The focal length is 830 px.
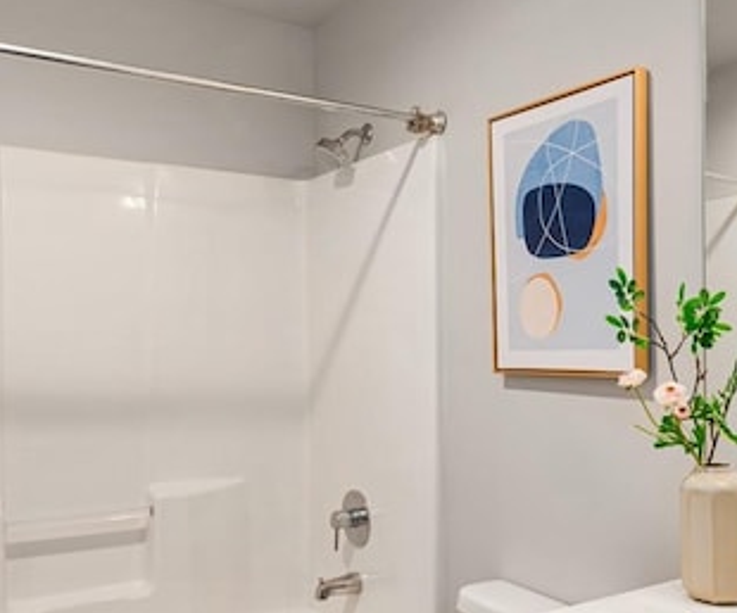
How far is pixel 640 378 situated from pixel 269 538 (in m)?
1.76

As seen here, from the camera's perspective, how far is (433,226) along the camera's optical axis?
2301 mm

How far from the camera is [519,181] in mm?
1998

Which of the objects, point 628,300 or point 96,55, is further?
point 96,55

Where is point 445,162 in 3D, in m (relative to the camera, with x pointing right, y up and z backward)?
(0.22, 0.39, -2.29)

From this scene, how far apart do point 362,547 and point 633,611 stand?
53.0 inches

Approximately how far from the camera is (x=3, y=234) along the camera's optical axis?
2.57 metres

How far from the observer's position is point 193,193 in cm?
285

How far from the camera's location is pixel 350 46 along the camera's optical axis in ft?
9.48

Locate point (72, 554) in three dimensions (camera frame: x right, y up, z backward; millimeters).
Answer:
(-900, -770, -2596)

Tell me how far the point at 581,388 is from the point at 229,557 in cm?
153

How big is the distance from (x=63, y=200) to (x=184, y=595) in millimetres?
1301

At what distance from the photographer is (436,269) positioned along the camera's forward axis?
90.4 inches

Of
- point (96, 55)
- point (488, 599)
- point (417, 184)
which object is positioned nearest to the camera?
point (488, 599)

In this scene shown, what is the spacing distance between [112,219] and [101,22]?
0.64 metres

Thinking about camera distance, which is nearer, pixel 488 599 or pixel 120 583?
pixel 488 599

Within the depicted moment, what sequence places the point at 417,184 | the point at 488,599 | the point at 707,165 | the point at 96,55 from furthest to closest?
the point at 96,55
the point at 417,184
the point at 488,599
the point at 707,165

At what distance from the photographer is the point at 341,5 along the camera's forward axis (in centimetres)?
293

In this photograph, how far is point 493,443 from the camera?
2.08 meters

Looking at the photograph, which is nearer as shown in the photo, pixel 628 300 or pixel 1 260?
pixel 628 300

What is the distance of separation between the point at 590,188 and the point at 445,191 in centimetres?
57

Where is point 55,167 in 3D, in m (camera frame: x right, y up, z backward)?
(-0.93, 0.41, -2.65)

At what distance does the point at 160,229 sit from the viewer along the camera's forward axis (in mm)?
2787
